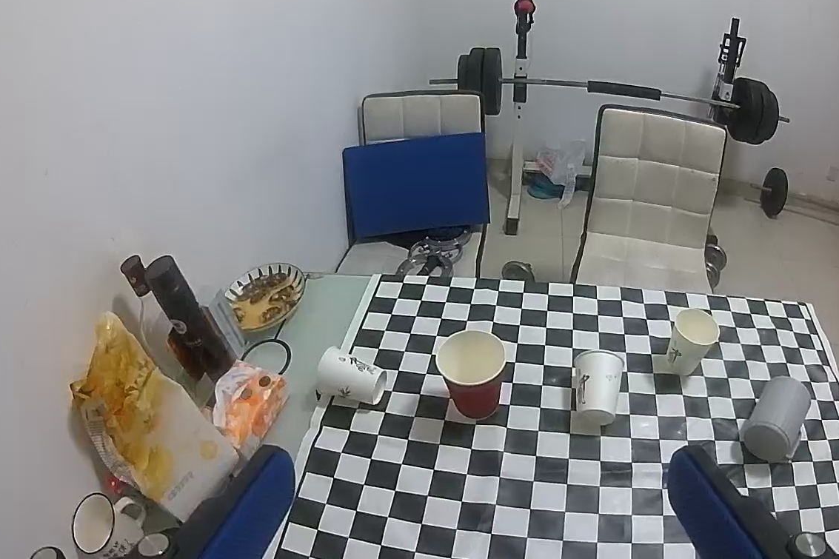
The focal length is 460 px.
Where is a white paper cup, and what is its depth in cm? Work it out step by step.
Location: (352, 376)
Edges: (343, 401), (358, 358)
Span in pixels = sqrt((358 - 343)^2 + (401 - 358)^2) = 46 px
Real span: about 6.7 cm
Depth = focal length * real span / span in pixels = 460 * 6.7 / 46 = 67.0 cm
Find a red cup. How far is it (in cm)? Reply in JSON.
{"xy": [472, 374], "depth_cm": 59.0}
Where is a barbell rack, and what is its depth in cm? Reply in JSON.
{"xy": [609, 87], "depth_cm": 181.3}
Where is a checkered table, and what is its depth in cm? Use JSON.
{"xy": [550, 554], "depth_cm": 50.0}
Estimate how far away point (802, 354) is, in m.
0.687
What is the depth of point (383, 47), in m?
1.477
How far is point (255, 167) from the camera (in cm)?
87.1
